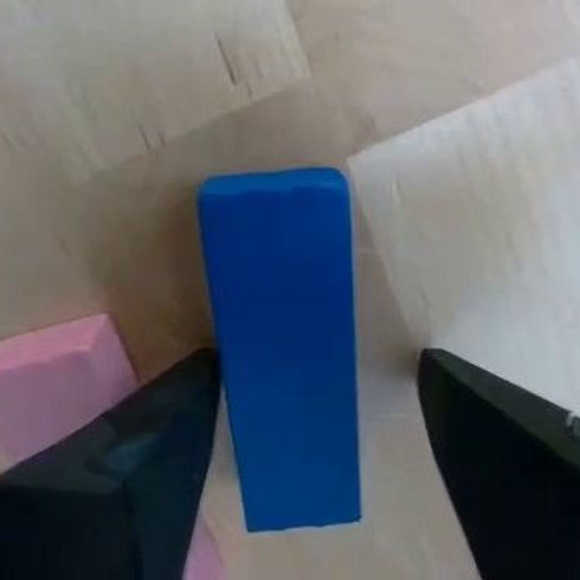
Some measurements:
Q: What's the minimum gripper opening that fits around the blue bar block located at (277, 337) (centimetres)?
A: 2.2
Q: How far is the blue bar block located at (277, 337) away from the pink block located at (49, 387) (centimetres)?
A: 4.2
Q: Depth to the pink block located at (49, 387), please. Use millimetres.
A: 92
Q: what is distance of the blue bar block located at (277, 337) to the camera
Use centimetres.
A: 8.6
